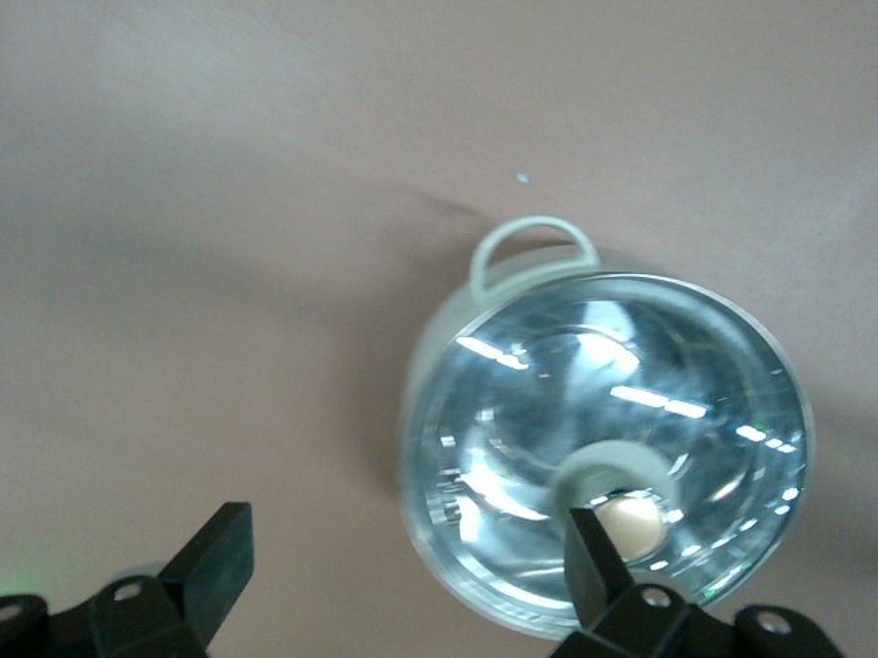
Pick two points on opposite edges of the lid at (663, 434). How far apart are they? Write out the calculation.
Actual size ≈ 23.5 cm
Endpoints: (403, 494), (806, 402)
Size in pixels = √((806 − 403)² + (494 − 402)²) = 413 px
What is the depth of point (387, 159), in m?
0.40
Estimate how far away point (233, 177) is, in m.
0.41
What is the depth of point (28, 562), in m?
0.50
